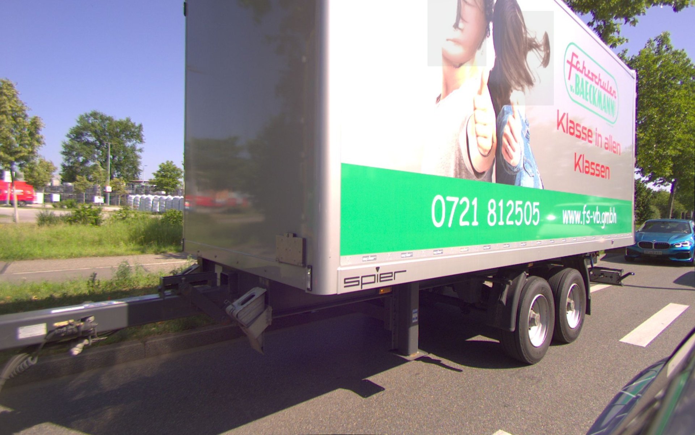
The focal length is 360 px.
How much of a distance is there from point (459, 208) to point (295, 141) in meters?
1.27

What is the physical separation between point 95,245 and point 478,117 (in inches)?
476

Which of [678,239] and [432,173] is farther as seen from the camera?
[678,239]

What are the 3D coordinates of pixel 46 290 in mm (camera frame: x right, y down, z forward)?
(-4880, 1219, 5925)

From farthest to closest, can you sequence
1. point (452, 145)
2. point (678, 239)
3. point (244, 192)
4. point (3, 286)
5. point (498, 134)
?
1. point (678, 239)
2. point (3, 286)
3. point (498, 134)
4. point (244, 192)
5. point (452, 145)

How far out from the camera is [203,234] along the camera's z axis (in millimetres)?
3483

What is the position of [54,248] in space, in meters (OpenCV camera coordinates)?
(-8.00, 0.93, 9.99)

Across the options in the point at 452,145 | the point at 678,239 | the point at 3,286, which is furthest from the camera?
the point at 678,239

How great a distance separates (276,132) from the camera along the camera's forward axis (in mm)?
2324

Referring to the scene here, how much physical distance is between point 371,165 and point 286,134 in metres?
0.59

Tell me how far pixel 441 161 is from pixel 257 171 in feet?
4.30

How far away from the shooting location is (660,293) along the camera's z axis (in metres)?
7.00

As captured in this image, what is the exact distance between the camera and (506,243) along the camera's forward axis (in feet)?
9.76

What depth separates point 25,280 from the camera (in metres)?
6.23

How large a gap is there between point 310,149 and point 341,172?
0.34m

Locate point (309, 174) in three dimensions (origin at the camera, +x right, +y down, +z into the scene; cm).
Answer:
(-19, -21, 204)

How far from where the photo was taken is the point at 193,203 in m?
3.75

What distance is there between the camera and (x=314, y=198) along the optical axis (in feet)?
6.58

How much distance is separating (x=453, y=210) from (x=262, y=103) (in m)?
1.54

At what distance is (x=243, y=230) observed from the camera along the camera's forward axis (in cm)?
276

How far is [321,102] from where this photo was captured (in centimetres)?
199

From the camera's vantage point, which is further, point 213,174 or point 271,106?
point 213,174
